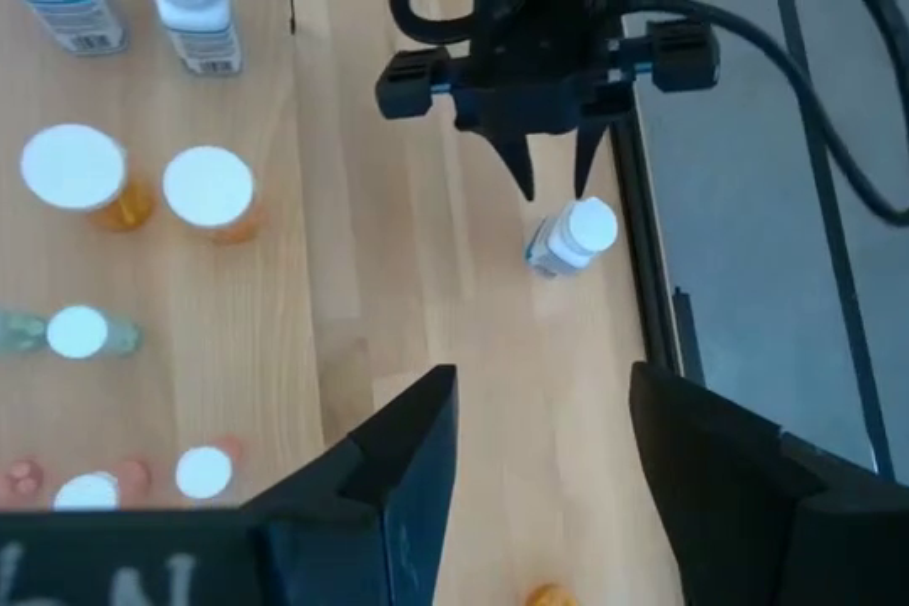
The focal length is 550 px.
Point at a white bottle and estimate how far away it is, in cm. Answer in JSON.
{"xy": [201, 51], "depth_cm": 33.5}
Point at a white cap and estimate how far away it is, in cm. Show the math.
Location: (74, 159)
Opposite edges: (73, 125), (73, 209)
Size in pixels = 209 − 125 = 84 px
Physical size ≈ 4.5 cm
Depth = focal length × physical size / size in pixels = 550 × 4.5 / 84 = 29.5 cm
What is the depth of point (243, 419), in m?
0.347
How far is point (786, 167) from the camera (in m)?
1.616
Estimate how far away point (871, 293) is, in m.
1.664
